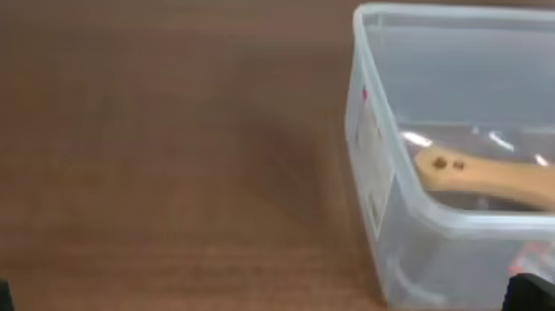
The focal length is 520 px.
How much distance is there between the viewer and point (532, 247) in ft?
0.81

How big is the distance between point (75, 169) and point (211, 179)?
9.3 centimetres

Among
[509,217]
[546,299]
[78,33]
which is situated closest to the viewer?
[546,299]

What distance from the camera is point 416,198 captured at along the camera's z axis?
0.23 m

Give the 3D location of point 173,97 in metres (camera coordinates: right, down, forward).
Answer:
(-0.085, -0.048, 0.413)

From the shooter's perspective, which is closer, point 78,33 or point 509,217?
point 509,217

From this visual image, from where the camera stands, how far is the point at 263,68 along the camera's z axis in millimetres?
450

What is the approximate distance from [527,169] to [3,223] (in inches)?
13.02

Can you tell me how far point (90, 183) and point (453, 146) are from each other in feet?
0.88

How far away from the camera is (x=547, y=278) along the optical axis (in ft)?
0.90

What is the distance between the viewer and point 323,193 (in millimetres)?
354

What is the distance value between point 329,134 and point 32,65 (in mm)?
257

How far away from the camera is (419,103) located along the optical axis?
1.309 feet

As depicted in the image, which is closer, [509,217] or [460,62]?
[509,217]

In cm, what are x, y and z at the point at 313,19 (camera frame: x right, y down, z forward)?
(3.7, -13.9, 51.9)

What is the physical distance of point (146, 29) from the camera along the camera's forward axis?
48.1 cm

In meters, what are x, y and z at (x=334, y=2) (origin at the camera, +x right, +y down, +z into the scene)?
(0.061, -0.166, 0.547)

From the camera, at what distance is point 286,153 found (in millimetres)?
378

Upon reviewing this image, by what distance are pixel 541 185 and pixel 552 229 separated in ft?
0.35

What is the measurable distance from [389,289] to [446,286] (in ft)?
0.11

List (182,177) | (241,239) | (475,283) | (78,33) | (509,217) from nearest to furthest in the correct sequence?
(509,217), (475,283), (241,239), (182,177), (78,33)

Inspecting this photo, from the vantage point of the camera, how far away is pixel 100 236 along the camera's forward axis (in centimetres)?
31.3

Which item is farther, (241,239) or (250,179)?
(250,179)
